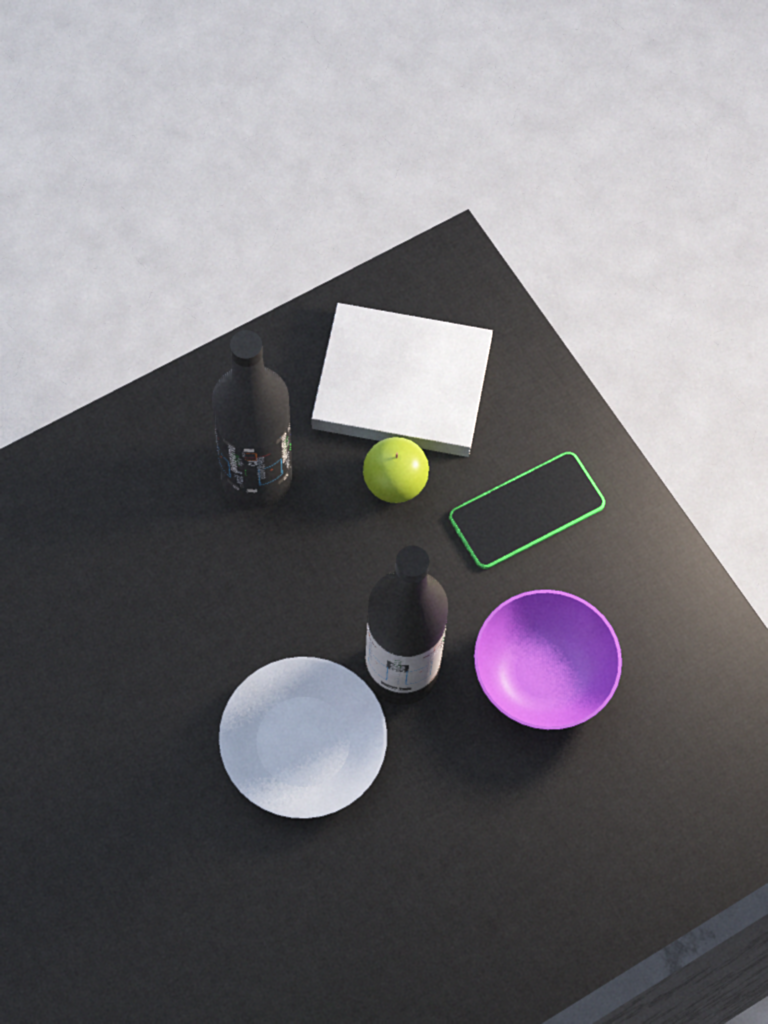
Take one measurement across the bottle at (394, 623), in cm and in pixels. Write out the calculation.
True span ≈ 7.4 cm
Edge pixels: (367, 622), (445, 627)
Span in pixels = √((445 - 367)² + (627 - 622)²) = 78 px
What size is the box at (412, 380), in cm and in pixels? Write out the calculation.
True span ≈ 17.1 cm
Edge pixels: (324, 365), (480, 393)
Span in pixels = √((480 - 324)² + (393 - 365)²) = 158 px
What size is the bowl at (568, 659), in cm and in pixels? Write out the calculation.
True span ≈ 14.7 cm
Edge pixels: (475, 659), (620, 659)
Span in pixels = 620 - 475 = 145 px
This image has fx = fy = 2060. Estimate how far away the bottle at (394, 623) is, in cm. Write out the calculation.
Distance from the camera = focal length × true span / span in pixels = 2060 × 7.4 / 78 = 195.4 cm
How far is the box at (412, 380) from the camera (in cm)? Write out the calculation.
Distance from the camera = focal length × true span / span in pixels = 2060 × 17.1 / 158 = 222.9 cm
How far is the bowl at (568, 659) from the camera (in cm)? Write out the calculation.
Distance from the camera = focal length × true span / span in pixels = 2060 × 14.7 / 145 = 208.8 cm
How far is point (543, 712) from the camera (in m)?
2.101
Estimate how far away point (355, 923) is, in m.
2.020
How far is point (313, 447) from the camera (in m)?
2.221
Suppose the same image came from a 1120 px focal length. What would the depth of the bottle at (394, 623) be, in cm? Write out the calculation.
Distance from the camera = focal length × true span / span in pixels = 1120 × 7.4 / 78 = 106.3 cm
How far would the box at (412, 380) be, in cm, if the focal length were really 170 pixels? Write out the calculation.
Distance from the camera = focal length × true span / span in pixels = 170 × 17.1 / 158 = 18.4 cm
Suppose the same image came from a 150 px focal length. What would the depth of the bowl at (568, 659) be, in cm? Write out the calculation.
Distance from the camera = focal length × true span / span in pixels = 150 × 14.7 / 145 = 15.2 cm
